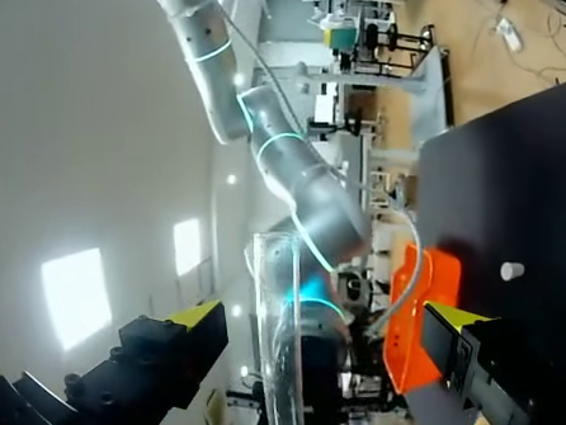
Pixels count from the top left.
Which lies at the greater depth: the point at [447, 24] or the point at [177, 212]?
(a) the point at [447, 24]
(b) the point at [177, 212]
b
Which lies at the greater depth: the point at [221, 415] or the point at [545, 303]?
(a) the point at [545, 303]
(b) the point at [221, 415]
b
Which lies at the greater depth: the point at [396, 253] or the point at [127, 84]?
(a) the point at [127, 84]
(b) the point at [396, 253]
b
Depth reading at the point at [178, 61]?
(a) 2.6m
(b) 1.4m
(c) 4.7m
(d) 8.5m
a
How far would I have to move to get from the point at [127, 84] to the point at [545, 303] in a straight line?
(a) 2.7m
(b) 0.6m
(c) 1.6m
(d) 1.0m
a
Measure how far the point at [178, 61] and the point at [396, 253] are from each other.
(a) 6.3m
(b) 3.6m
b
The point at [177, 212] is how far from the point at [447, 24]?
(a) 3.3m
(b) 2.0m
a
